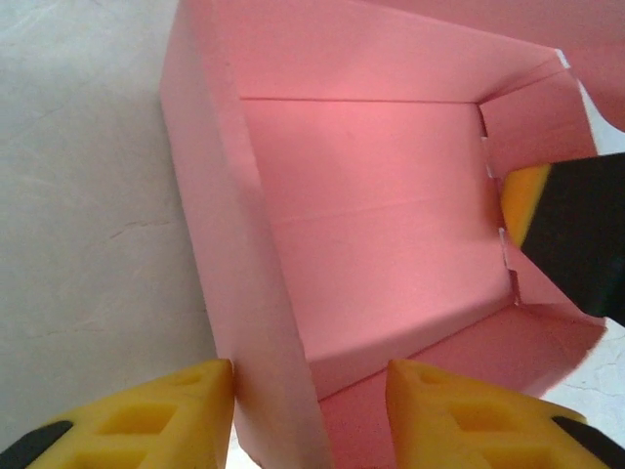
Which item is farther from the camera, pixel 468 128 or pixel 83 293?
pixel 468 128

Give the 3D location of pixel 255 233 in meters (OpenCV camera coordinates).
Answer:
(-0.009, 0.000, 0.065)

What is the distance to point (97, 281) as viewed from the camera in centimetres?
9.9

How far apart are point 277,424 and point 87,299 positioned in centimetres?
6.1

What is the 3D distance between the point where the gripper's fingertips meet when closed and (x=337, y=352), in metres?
0.04

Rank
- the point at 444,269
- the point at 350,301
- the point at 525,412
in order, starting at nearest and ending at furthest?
the point at 525,412 → the point at 350,301 → the point at 444,269

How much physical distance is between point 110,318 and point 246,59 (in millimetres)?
76

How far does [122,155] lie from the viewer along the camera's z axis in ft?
0.34

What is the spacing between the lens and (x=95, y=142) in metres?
0.10

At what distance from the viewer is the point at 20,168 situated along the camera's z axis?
92mm

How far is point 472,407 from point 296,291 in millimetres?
67

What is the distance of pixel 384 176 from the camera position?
0.15 meters

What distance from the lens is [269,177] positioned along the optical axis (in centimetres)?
12.3

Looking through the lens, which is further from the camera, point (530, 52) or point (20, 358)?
point (530, 52)

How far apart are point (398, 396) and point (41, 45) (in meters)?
0.12

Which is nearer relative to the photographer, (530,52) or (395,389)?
(395,389)

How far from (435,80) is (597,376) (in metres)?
0.23

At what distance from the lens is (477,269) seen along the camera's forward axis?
0.18 metres

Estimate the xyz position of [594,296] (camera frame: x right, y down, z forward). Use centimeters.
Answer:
(10.0, 2.1, 13.2)

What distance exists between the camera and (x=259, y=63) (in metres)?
0.10

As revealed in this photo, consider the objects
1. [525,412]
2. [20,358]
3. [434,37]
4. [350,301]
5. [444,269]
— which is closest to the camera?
[525,412]

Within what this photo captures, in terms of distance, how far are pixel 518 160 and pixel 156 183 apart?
0.16 meters

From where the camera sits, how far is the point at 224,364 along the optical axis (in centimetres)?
8.5

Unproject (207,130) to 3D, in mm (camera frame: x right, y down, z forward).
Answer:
(-19, -20, 72)

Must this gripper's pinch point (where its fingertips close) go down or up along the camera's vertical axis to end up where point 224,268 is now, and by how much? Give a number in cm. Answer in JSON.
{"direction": "up", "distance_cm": 2.8}

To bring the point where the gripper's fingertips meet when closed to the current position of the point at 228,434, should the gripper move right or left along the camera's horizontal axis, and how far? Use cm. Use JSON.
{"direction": "left", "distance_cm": 1.8}

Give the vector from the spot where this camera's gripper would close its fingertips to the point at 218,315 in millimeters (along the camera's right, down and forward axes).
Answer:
(-23, -16, 2)
